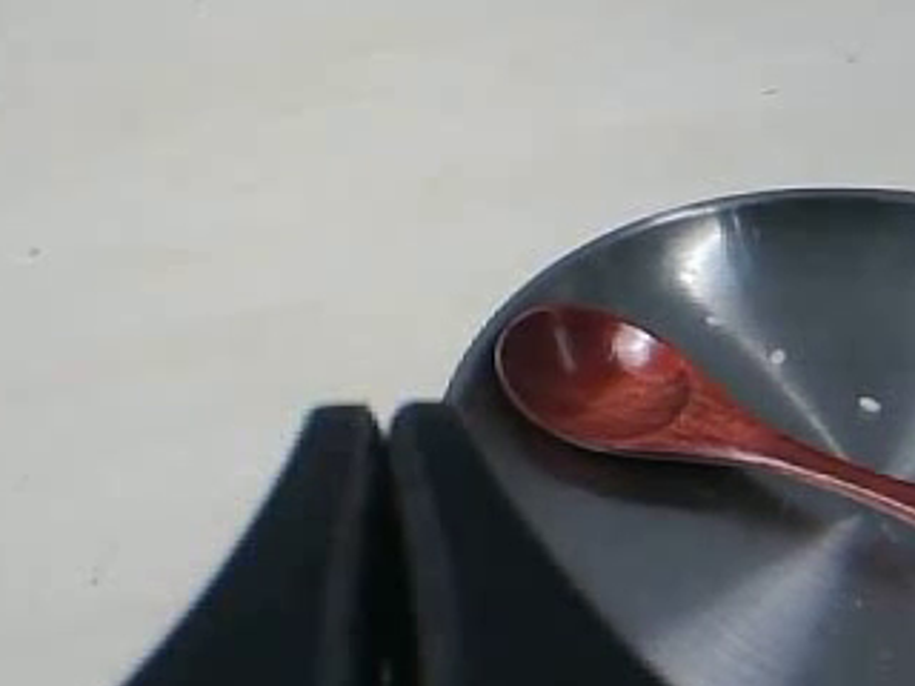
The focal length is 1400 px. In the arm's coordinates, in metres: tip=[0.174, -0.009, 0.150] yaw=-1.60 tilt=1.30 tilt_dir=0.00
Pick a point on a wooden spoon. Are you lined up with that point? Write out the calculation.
Wooden spoon: pixel (870, 490)
Going straight down, the gripper lands: below the image
Error right in the image ~ 0.095 m
Error up in the image ~ 0.131 m
Image right, in the arm's axes = (cos(yaw), sin(yaw)) = (cos(-1.60), sin(-1.60)) = (-0.029, -1.000)
Image up, in the arm's axes = (-sin(yaw), cos(yaw)) = (1.000, -0.029)
Move = error right * image right + error up * image up = 0.095 * (-0.029, -1.000) + 0.131 * (1.000, -0.029) = (0.128, -0.099) m
Goal = tip + move = (0.174, -0.009) + (0.128, -0.099) = (0.302, -0.108) m
Length of the move = sqrt(0.128**2 + (-0.099)**2) = 0.162 m
Lined up (within 0.02 m)? 0.162 >= 0.02, so no
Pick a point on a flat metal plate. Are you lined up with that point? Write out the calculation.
Flat metal plate: pixel (887, 658)
Going straight down, the gripper lands: below the image
Error right in the image ~ 0.091 m
Error up in the image ~ 0.098 m
Image right, in the arm's axes = (cos(yaw), sin(yaw)) = (cos(-1.60), sin(-1.60)) = (-0.029, -1.000)
Image up, in the arm's axes = (-sin(yaw), cos(yaw)) = (1.000, -0.029)
Move = error right * image right + error up * image up = 0.091 * (-0.029, -1.000) + 0.098 * (1.000, -0.029) = (0.095, -0.094) m
Goal = tip + move = (0.174, -0.009) + (0.095, -0.094) = (0.269, -0.103) m
Length of the move = sqrt(0.095**2 + (-0.094)**2) = 0.134 m
Lined up (within 0.02 m)? 0.134 >= 0.02, so no
